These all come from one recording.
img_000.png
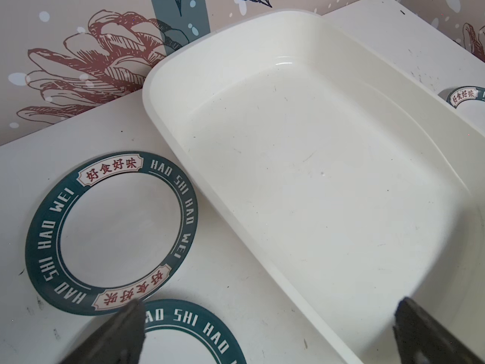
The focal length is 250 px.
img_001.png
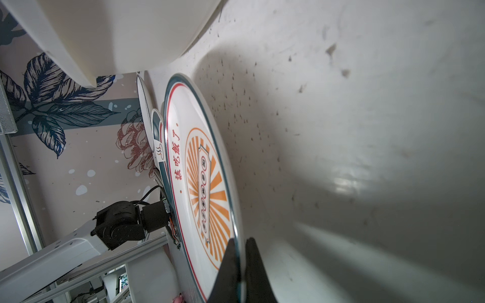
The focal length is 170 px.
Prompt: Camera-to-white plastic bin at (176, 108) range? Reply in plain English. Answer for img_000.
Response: The white plastic bin at (176, 108) appears at a camera distance of 0.367 metres.

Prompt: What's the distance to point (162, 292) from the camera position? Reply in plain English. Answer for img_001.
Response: Measured from the camera, point (162, 292) is 0.612 metres away.

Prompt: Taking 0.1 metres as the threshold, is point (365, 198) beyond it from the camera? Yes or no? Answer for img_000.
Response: Yes

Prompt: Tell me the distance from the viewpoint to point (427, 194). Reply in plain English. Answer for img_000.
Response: In camera coordinates, point (427, 194) has a depth of 0.355 metres.

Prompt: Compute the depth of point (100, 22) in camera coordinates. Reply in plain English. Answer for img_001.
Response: Point (100, 22) appears at a camera distance of 0.075 metres.

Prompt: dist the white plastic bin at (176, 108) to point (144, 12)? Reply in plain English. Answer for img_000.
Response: As the crow flies, the white plastic bin at (176, 108) to point (144, 12) is 0.140 metres.

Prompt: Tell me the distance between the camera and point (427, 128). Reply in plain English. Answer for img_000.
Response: The depth of point (427, 128) is 0.349 metres.

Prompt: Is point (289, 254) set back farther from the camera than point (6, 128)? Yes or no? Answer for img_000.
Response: No

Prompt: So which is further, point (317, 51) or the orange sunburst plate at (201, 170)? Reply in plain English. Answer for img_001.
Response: Measured from the camera, the farther of point (317, 51) and the orange sunburst plate at (201, 170) is the orange sunburst plate at (201, 170).

